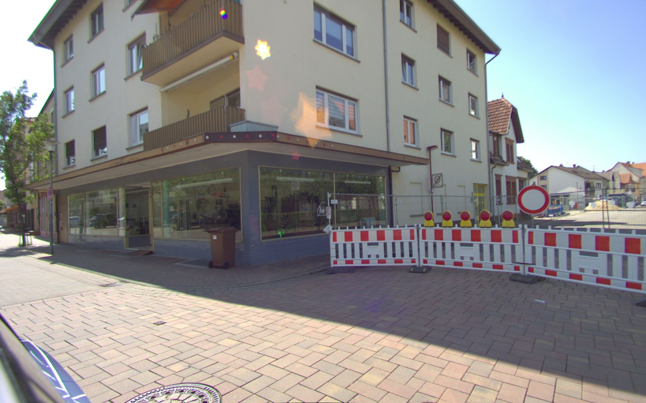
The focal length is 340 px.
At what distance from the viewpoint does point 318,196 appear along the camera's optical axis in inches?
701

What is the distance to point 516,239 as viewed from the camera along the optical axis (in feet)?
22.5

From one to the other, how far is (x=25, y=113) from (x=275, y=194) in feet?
52.6

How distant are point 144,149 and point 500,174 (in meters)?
23.5

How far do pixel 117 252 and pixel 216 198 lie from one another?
4.93 meters

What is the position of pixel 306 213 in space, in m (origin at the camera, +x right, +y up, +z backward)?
(-0.54, -0.56, -15.00)

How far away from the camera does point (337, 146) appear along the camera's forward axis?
9.69m

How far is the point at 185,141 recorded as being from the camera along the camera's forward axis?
8362 millimetres

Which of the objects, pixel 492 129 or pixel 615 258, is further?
pixel 492 129

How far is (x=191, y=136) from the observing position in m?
9.78

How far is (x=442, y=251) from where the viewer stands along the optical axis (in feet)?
38.6

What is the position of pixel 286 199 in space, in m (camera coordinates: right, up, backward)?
(-1.48, 0.05, -15.59)

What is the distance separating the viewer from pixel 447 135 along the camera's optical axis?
19755 millimetres

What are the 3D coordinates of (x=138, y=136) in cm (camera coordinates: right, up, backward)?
(-722, 252, -1351)

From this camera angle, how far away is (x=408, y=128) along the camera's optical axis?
1582 centimetres

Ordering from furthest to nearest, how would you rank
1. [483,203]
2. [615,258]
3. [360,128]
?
[483,203] > [360,128] > [615,258]

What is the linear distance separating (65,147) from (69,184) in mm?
3484

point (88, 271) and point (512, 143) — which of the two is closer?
point (88, 271)

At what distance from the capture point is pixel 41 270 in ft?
32.5

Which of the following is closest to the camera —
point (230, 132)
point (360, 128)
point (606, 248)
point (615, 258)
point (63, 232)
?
point (606, 248)

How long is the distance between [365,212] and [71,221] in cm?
1609

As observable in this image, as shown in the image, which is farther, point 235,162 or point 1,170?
point 1,170

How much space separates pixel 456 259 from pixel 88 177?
48.9ft
